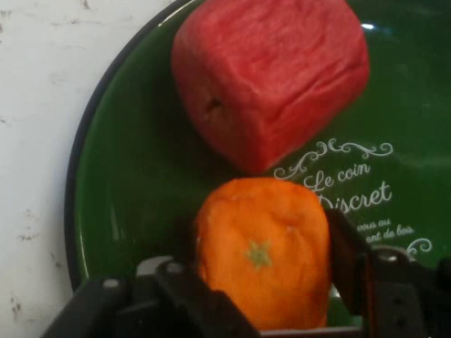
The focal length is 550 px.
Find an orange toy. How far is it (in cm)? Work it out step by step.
Pixel: (263, 230)
Edge pixels: (197, 255), (328, 252)
Apparent span = √((328 - 197)² + (255 - 252)²) = 131 px
Actual span ≈ 3.9 cm
Distance from the camera = focal length · actual span / apparent span = 550 · 3.9 / 131 = 16.4 cm
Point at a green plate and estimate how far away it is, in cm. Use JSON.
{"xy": [143, 172], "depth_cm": 24.0}
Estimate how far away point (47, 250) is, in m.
0.24
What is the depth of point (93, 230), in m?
0.21
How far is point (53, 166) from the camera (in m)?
0.25
